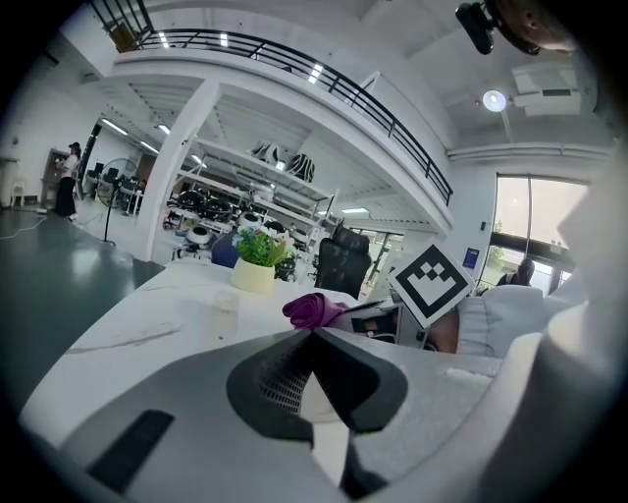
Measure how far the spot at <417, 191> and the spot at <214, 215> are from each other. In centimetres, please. Close to 313.9 centimetres.
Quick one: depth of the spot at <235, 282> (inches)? 14.7 inches from the camera.
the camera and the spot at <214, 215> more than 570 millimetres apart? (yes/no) yes
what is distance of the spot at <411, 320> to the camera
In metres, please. 0.126 metres, roughly.
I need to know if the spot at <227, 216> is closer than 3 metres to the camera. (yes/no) yes
